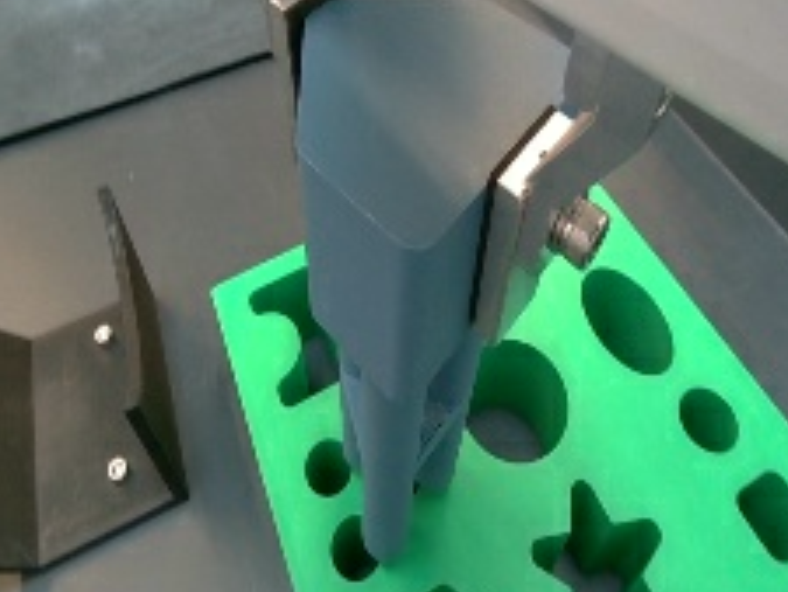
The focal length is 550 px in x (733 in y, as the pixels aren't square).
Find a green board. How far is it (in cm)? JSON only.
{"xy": [663, 467], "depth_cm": 24.9}
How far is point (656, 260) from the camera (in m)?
0.306
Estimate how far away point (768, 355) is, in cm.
33.4
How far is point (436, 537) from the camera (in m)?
0.238
